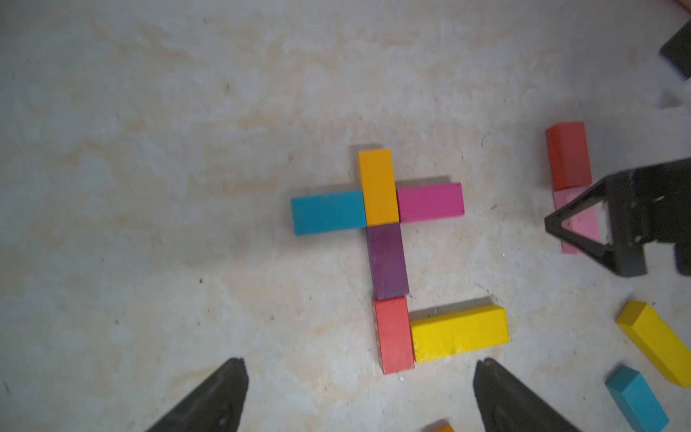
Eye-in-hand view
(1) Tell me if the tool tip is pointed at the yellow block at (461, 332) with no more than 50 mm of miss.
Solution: no
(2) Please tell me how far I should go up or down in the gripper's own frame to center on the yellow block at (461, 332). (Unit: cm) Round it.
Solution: Move the gripper 8 cm down.
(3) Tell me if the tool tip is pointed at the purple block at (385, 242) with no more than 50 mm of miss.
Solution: yes
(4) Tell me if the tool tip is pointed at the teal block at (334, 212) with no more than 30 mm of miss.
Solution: yes
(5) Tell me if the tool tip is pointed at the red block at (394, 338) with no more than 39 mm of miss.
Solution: no
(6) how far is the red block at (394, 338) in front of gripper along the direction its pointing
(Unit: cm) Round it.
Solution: About 8 cm, forward only.
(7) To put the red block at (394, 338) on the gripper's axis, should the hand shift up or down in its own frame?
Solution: Move the gripper down.
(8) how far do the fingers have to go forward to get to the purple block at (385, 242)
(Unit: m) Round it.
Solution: Close to 0.12 m.
